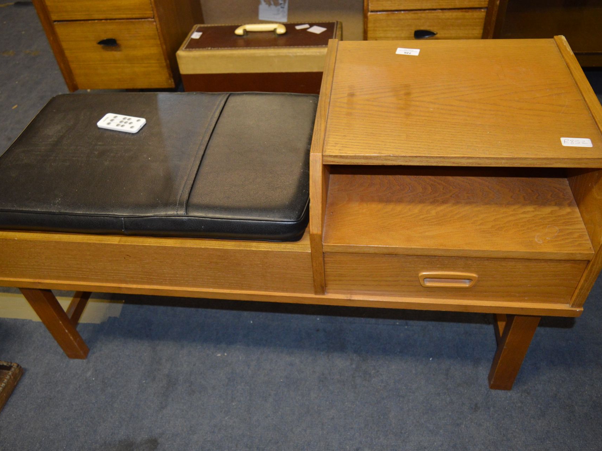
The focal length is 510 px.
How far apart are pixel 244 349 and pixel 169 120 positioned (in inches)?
25.5

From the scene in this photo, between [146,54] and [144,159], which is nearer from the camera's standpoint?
[144,159]

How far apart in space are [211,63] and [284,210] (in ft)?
3.82

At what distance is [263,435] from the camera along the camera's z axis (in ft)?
4.05

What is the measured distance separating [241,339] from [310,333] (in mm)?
196

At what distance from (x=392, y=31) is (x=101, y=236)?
134 cm

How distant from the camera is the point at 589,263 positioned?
0.92m

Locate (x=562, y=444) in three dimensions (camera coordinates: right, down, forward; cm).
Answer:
(61, 51, 118)

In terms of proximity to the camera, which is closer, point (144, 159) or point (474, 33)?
point (144, 159)

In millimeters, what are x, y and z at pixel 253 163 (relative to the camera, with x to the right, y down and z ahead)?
(-103, -133, 1096)

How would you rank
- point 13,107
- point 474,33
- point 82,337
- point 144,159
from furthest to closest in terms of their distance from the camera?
point 13,107 → point 474,33 → point 82,337 → point 144,159

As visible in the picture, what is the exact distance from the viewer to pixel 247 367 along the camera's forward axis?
1.37m

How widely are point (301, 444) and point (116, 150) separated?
816mm

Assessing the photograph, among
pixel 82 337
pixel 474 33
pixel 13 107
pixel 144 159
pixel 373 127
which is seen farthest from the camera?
pixel 13 107

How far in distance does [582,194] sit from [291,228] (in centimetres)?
57

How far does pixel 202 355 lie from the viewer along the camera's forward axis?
4.61 feet

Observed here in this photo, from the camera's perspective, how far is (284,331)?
4.76 ft

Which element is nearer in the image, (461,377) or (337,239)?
(337,239)

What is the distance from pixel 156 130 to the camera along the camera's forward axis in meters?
1.21

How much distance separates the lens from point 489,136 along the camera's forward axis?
0.89 metres

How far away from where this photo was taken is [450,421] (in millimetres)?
1234

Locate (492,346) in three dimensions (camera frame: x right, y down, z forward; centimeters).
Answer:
(52, 33, 138)

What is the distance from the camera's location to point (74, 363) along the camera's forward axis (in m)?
1.41
